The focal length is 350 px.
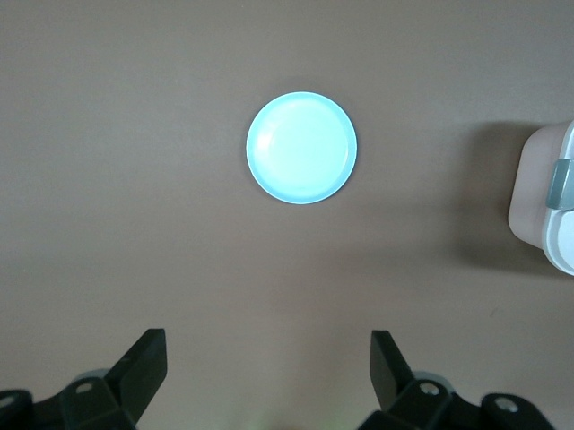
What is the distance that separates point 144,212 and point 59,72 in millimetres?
280

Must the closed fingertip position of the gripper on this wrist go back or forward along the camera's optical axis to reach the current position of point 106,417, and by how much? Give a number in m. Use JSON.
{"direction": "back", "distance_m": 0.079}

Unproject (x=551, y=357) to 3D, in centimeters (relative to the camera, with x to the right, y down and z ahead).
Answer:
(48.7, 25.9, 64.2)

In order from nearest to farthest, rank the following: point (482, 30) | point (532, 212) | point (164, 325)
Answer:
point (532, 212) < point (482, 30) < point (164, 325)

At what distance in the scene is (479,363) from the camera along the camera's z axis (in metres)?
0.649

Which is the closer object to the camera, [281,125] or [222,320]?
[281,125]

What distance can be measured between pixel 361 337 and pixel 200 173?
16.66 inches

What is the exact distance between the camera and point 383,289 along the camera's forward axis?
24.99 inches

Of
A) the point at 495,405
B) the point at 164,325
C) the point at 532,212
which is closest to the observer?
the point at 495,405

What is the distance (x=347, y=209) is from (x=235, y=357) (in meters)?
0.356

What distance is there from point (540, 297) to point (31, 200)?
0.946 metres

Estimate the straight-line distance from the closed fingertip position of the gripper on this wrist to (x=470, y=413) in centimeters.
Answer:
8.9

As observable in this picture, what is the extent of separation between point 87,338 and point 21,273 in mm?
175

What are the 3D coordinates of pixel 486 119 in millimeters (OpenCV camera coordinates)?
(331, -167, 581)

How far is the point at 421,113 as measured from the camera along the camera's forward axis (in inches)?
22.97

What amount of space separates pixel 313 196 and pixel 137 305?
15.40 inches

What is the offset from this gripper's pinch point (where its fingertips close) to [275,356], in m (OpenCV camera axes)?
(-0.017, 0.202, 0.499)

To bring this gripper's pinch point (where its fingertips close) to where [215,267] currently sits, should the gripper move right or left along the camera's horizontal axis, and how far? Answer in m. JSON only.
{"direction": "left", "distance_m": 0.126}

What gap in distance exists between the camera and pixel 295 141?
0.593 m

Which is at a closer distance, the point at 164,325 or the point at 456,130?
the point at 456,130

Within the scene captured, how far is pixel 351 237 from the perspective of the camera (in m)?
0.622

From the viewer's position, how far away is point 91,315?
26.17 inches

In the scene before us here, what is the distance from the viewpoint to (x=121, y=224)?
0.634 metres

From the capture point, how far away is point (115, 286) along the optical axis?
65.4 cm

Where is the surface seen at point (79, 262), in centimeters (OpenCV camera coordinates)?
(-39.6, 8.3, 64.9)

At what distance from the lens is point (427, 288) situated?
0.631 meters

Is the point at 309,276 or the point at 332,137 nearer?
the point at 332,137
